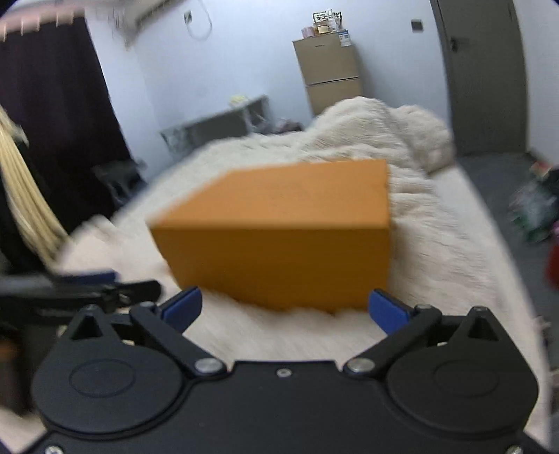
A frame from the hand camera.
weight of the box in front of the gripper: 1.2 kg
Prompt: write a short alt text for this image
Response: A black gripper with blue pads faces an orange-brown box on a fluffy cream blanket in a white-walled room.

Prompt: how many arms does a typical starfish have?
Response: five

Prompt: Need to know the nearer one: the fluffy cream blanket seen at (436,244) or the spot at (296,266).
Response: Pretty sure it's the spot at (296,266).

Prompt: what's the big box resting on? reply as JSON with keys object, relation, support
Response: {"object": "big box", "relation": "on", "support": "fluffy cream blanket"}

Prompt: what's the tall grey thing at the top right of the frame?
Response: It's a closed grey door.

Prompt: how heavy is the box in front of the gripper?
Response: 1.2 kg

